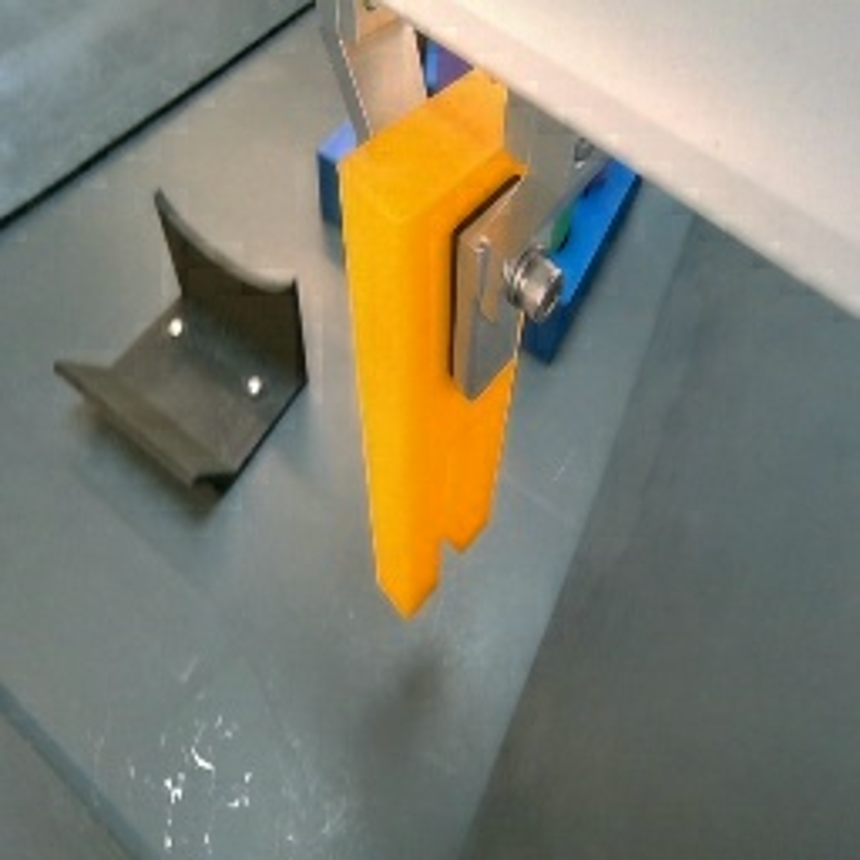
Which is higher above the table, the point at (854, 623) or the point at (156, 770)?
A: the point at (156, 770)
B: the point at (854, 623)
B: the point at (854, 623)
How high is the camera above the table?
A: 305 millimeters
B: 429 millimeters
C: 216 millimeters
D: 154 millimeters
A: 305 millimeters
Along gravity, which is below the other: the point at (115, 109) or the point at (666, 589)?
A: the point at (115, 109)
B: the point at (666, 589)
A: the point at (115, 109)
